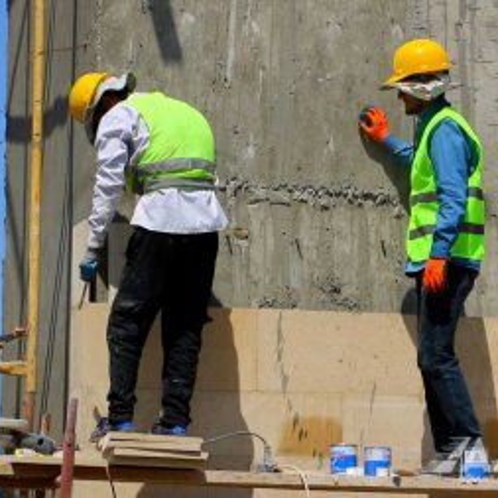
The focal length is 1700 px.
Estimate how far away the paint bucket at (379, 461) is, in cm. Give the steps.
Endpoints: (377, 446), (377, 476)
Real size ≈ 13.2 cm
Size in the image = 476 − 446 = 30 px
Distance = focal length × real size ÷ size in the image = 1700 × 13.2 ÷ 30 = 748.0 cm
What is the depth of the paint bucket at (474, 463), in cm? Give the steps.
Endpoints: (476, 447), (476, 479)
Real size ≈ 14.1 cm
Size in the image = 479 − 447 = 32 px
Distance = focal length × real size ÷ size in the image = 1700 × 14.1 ÷ 32 = 749.1 cm
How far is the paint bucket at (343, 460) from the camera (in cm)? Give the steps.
Endpoints: (344, 443), (344, 474)
Real size ≈ 13.2 cm
Size in the image = 474 − 443 = 31 px
Distance = focal length × real size ÷ size in the image = 1700 × 13.2 ÷ 31 = 723.9 cm
